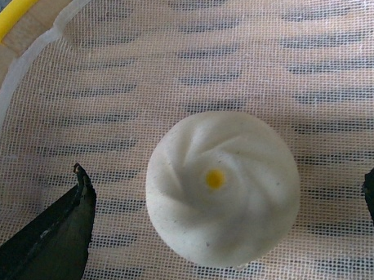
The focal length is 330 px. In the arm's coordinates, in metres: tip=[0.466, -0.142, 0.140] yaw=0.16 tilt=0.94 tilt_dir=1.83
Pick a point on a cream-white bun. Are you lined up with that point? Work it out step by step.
Cream-white bun: at (220, 186)
Spot straight below the gripper: (223, 186)
Offset right in the image ≈ -0.001 m
Offset up in the image ≈ -0.001 m
Image right, in the arm's axes = (cos(yaw), sin(yaw)) = (cos(0.16), sin(0.16)) = (0.987, 0.159)
Image up, in the arm's axes = (-sin(yaw), cos(yaw)) = (-0.159, 0.987)
Move = offset right · image right + offset up · image up = -0.001 · (0.987, 0.159) + (-0.001) · (-0.159, 0.987) = (-0.001, -0.001) m
New position = tip + move = (0.466, -0.142) + (-0.001, -0.001) = (0.465, -0.143) m
Distance to move = √((-0.001)² + (-0.001)²) = 0.001 m
Lined up (within 0.02 m)? 0.001 < 0.02, so yes
